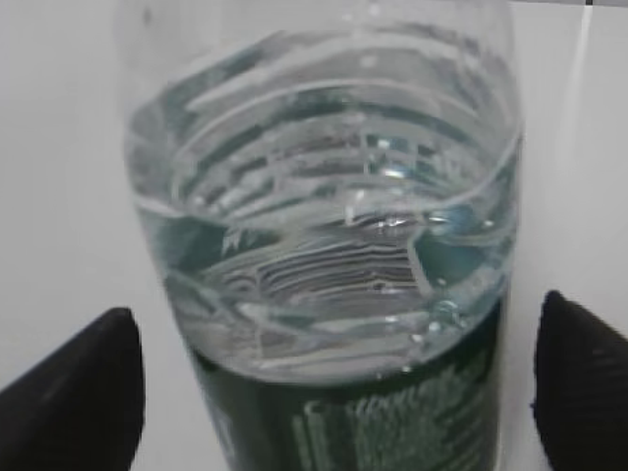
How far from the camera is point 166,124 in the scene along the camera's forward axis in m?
0.305

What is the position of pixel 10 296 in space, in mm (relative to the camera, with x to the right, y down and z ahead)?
(-103, 20, 235)

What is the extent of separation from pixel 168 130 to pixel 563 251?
177 millimetres

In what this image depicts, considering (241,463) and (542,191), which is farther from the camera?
(542,191)

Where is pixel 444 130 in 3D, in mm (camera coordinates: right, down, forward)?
(55, -44, 275)

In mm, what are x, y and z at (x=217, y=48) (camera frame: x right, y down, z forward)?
(-52, -100, 355)

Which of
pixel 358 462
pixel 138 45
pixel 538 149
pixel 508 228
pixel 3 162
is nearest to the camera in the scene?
pixel 358 462

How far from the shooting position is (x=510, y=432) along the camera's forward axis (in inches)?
6.82

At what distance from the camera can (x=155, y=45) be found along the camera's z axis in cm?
36.7

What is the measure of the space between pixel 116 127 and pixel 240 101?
2.25 inches

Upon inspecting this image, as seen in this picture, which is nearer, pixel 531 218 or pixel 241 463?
pixel 241 463

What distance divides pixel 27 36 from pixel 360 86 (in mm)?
214

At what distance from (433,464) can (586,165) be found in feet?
0.557

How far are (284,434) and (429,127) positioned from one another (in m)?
0.195

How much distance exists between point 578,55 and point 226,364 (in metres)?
0.270

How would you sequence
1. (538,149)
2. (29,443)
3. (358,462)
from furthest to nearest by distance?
(538,149) → (358,462) → (29,443)

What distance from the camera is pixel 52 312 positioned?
0.741ft

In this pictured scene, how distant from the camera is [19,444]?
0.264 ft

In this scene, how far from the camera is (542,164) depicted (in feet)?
0.823

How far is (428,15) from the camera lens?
1.181ft

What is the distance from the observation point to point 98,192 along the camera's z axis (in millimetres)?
272

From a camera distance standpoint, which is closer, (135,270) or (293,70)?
(135,270)

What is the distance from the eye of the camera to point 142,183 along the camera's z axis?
273 mm
